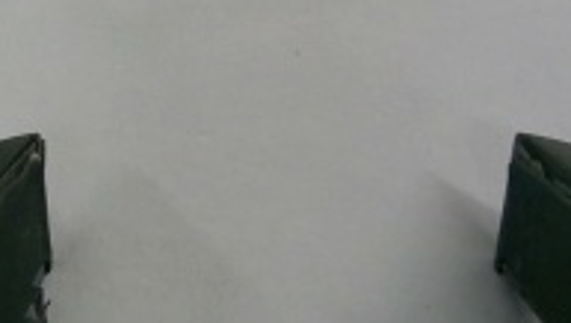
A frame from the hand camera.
Range to the point at (335,125)? [centimeters] Round it. Just the number.
12
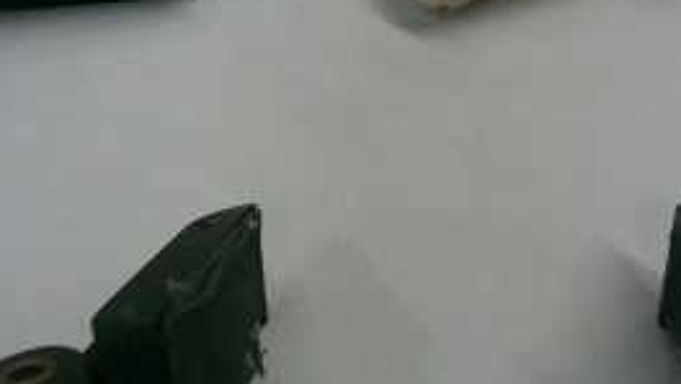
Range to the point at (140,364)? [centimeters] Round it. Just the number.
7
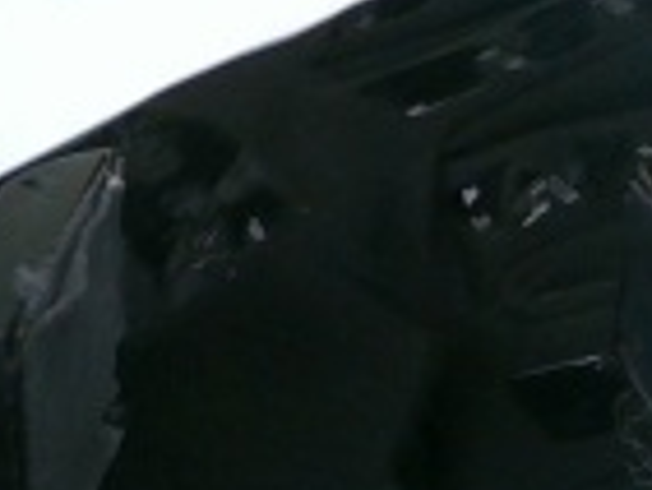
Range to the point at (520,409)? [centimeters] Round it. Just the number.
14
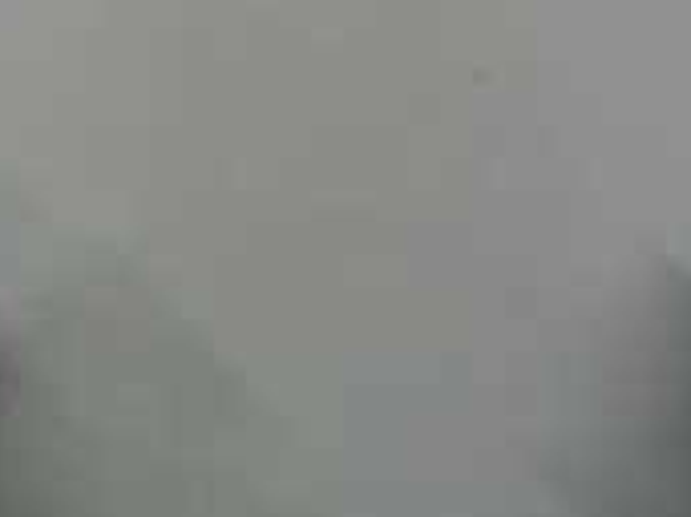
Range to the point at (143,414)? [centimeters] Round it. Just the number.
10
